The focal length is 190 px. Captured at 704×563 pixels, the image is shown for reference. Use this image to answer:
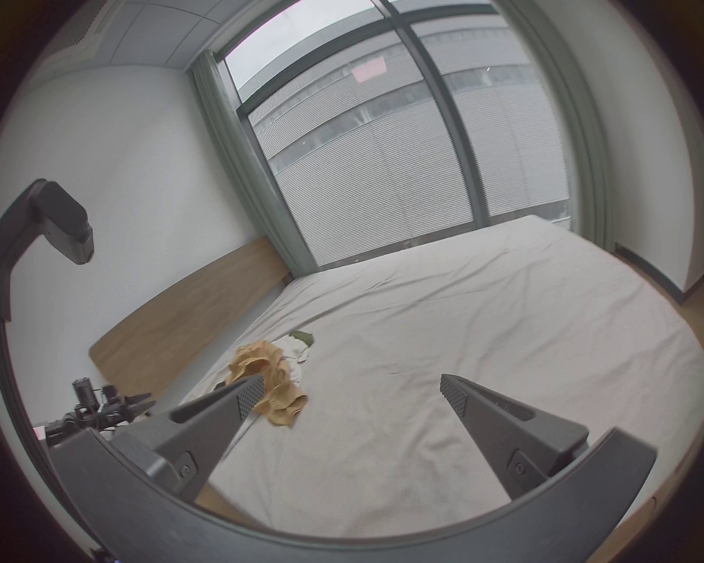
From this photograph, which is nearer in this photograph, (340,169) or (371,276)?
(371,276)

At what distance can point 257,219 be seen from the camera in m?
1.484

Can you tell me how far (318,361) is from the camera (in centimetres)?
63.8

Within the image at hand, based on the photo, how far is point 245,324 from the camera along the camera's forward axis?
122.7 cm

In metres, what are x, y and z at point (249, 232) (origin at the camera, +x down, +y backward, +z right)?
(-0.422, -1.488, -0.876)

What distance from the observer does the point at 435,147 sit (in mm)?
1049

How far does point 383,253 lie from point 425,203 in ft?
1.608

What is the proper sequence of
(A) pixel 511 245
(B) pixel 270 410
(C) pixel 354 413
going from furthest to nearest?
(A) pixel 511 245, (B) pixel 270 410, (C) pixel 354 413

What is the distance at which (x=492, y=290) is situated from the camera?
56.9 cm

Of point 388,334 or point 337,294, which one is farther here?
point 337,294

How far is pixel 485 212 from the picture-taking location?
3.487 ft

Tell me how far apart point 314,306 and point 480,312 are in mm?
804

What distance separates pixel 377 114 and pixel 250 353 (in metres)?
1.572

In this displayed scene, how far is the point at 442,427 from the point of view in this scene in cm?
29.6

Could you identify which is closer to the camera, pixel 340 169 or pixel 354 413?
pixel 354 413

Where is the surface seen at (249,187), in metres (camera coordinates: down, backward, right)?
(-0.757, -1.322, -0.817)

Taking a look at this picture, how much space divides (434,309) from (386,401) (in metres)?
0.357

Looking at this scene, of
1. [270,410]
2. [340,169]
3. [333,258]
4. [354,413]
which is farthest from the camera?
[333,258]

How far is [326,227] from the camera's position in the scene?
1.525 meters

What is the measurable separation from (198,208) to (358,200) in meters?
1.188

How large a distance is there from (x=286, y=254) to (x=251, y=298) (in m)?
0.504

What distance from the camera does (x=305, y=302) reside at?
3.685 feet

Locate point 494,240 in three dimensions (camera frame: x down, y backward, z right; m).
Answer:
(-0.227, -0.870, 0.779)
